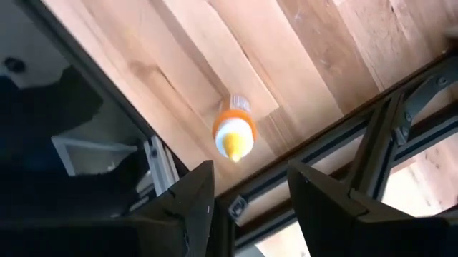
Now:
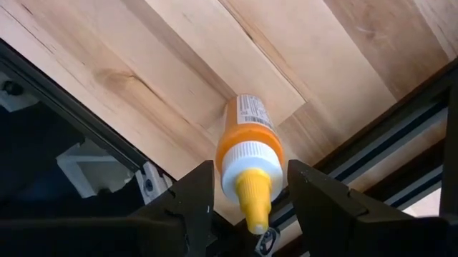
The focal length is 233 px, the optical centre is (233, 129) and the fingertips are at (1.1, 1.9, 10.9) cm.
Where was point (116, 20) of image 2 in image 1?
[153, 29]
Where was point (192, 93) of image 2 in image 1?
[198, 89]
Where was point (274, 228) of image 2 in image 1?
[244, 199]
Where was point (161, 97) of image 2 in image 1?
[176, 89]
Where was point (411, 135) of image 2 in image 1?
[344, 142]
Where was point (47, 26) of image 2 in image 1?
[103, 25]
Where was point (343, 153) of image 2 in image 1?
[302, 148]
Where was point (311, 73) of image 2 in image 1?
[286, 86]
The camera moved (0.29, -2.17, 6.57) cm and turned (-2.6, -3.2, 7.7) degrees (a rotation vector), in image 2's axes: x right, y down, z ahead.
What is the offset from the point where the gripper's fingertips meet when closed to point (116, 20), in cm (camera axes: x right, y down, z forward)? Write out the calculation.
Same point in image 1: (153, 29)
Lens distortion: small
With the camera's turn undone = (153, 29) rotated by (2.6, 3.2, -7.7) degrees = (153, 29)
Shift in x = 153 - 116 = 37 px
Pixels from centre = 153 - 233 = -80 px
Depth = (focal length * move right - pixels from centre * move ahead) / shift = (233 * 0.29 - (-80) * 6.57) / 37 = (67.57 - (-525.6)) / 37 = 593.17 / 37 = 16.0 cm
Right of the camera = (x - centre x) * depth / focal length = (116 - 233) * 16.0 / 233 = -8.0 cm
Down from the camera = (y - centre y) * depth / focal length = (20 - 129) * 16.0 / 233 = -7.5 cm
Offset = (right, down, depth) - fingertips = (-8.0, -7.5, 16.0) - (1.1, 1.9, 10.9) = (-9.1, -9.4, 5.1) cm
Would the fingertips close on that exact spot? no
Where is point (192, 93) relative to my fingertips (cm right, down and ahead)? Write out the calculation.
Same point in image 1: (198, 89)
Lens distortion: small, but there's too little parallax to triangulate reliably
Depth: about 17.9 cm
Right of the camera = (x - centre x) * depth / focal length = (192 - 233) * 17.9 / 233 = -3.1 cm
Down from the camera = (y - centre y) * depth / focal length = (93 - 129) * 17.9 / 233 = -2.8 cm
Offset = (right, down, depth) - fingertips = (-3.1, -2.8, 17.9) - (1.1, 1.9, 10.9) = (-4.2, -4.7, 7.0) cm
Would the fingertips close on that exact spot? no
